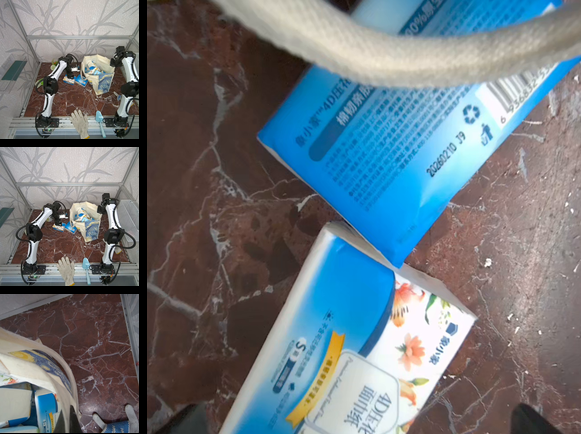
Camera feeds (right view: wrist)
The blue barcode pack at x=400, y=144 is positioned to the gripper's right.
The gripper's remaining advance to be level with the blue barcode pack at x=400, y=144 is 0.078 m.
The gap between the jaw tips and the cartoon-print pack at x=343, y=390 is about 0.063 m.
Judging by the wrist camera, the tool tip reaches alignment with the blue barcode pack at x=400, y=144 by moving up.
